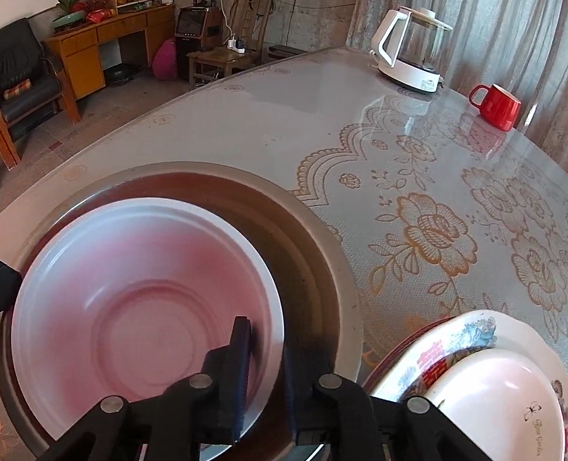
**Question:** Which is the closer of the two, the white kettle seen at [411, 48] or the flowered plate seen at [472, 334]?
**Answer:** The flowered plate is the nearer one.

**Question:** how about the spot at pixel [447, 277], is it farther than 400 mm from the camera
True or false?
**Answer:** False.

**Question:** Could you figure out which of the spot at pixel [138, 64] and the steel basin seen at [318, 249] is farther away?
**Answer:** The spot at pixel [138, 64] is deeper.

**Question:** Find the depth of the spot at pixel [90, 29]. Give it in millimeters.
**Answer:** The depth is 1468 mm.

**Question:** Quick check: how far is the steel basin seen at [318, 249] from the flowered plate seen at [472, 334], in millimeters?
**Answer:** ~103 mm

